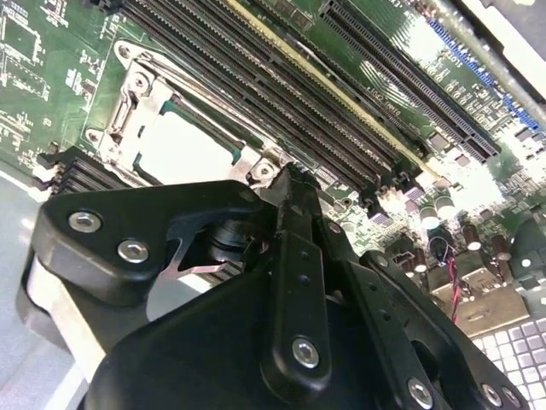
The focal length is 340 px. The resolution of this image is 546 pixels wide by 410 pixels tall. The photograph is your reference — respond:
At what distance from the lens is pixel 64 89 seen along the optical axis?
0.548ft

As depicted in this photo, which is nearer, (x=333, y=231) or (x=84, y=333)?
(x=84, y=333)

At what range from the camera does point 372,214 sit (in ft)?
0.506

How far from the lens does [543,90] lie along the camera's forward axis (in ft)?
0.205

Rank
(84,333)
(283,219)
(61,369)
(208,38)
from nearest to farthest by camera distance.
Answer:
(84,333) → (283,219) → (208,38) → (61,369)

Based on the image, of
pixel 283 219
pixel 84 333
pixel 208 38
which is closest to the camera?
pixel 84 333

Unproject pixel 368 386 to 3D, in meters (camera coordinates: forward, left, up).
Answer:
(0.068, -0.020, -0.037)

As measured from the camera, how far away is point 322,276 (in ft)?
0.284

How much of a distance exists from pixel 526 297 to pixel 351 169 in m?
0.100

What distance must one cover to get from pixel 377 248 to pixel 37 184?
0.195m

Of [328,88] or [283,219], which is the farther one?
[328,88]

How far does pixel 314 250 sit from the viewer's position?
0.096 m

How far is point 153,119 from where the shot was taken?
0.159 metres

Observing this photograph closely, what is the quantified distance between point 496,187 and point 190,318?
0.150 metres

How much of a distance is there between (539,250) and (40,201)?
0.861 feet

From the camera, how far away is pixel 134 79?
14.9cm

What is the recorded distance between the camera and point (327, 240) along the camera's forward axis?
0.373 feet

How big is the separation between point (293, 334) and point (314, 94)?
0.347 ft

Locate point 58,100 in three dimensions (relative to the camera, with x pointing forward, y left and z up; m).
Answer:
(0.172, 0.109, 0.053)

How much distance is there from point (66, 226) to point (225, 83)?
100 millimetres

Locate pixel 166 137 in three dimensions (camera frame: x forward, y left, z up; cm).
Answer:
(16.3, 5.0, 3.2)

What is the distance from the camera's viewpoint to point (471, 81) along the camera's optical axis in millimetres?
128
